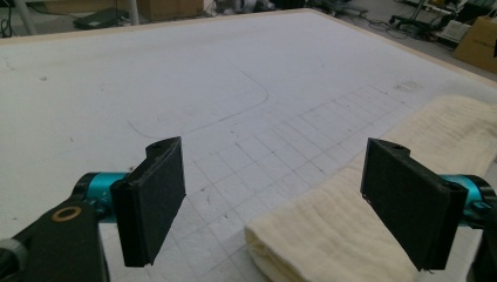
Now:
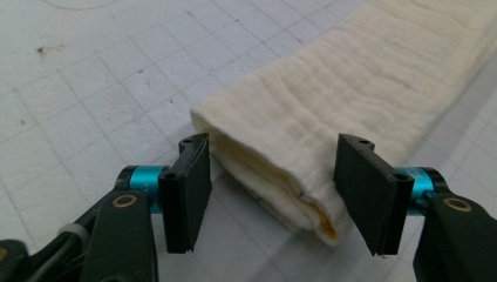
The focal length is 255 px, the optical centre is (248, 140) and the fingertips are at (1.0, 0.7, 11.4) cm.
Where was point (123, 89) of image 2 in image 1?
[190, 204]
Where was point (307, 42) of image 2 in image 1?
[328, 175]
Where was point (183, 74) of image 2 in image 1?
[234, 194]
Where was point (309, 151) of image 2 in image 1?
[338, 263]
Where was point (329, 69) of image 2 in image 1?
[348, 200]
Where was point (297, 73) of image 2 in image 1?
[323, 202]
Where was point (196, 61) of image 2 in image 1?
[244, 184]
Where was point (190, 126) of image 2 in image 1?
[242, 239]
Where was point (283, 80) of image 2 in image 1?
[313, 207]
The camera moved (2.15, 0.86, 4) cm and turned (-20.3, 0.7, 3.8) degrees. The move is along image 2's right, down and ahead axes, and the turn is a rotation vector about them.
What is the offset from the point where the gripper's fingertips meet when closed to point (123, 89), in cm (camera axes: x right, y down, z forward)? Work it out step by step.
Same point in image 1: (190, 204)
Lens distortion: small
Corrected for the turn = (190, 204) rotated by (20.3, -0.7, -3.8) degrees = (190, 116)
Disparity in x = 190 − 123 = 67 px
Pixels from centre = 190 − 248 = -58 px
Depth = (focal length × move right − pixels from centre × move ahead) ÷ disparity = (255 × 2.15 − (-58) × 4) ÷ 67 = (548.25 − (-232)) ÷ 67 = 780.25 ÷ 67 = 11.6 cm
Right of the camera = (x − centre x) × depth ÷ focal length = (123 − 248) × 11.6 ÷ 255 = -5.7 cm
Down from the camera = (y − centre y) × depth ÷ focal length = (89 − 140) × 11.6 ÷ 255 = -2.3 cm
Offset = (right, down, depth) − fingertips = (-5.7, -2.3, 11.6) − (1.0, 0.7, 11.4) = (-6.7, -3.0, 0.2) cm
Between the fingers? no
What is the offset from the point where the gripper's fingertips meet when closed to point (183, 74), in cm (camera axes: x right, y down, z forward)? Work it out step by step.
Same point in image 1: (234, 194)
Lens distortion: small
Corrected for the turn = (234, 194) rotated by (20.3, -0.7, -3.8) degrees = (232, 104)
Disparity in x = 232 − 183 = 49 px
Pixels from centre = 232 − 248 = -16 px
Depth = (focal length × move right − pixels from centre × move ahead) ÷ disparity = (255 × 2.15 − (-16) × 4) ÷ 49 = (548.25 − (-64)) ÷ 49 = 612.25 ÷ 49 = 12.5 cm
Right of the camera = (x − centre x) × depth ÷ focal length = (183 − 248) × 12.5 ÷ 255 = -3.2 cm
Down from the camera = (y − centre y) × depth ÷ focal length = (74 − 140) × 12.5 ÷ 255 = -3.2 cm
Offset = (right, down, depth) − fingertips = (-3.2, -3.2, 12.5) − (1.0, 0.7, 11.4) = (-4.2, -3.9, 1.1) cm
Between the fingers? no
